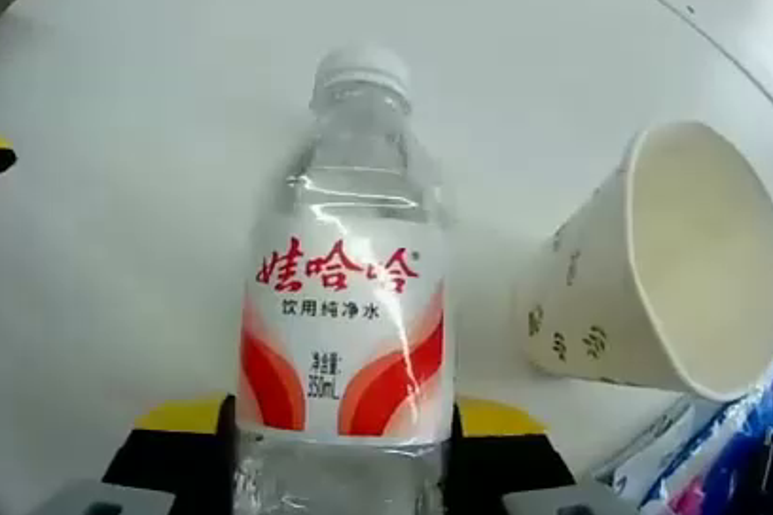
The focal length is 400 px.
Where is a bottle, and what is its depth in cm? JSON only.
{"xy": [347, 373], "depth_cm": 7.4}
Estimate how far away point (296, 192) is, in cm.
9.0
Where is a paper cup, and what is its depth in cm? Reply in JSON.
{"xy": [660, 288], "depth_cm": 10.3}
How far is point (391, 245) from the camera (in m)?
0.083
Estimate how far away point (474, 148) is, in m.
0.154
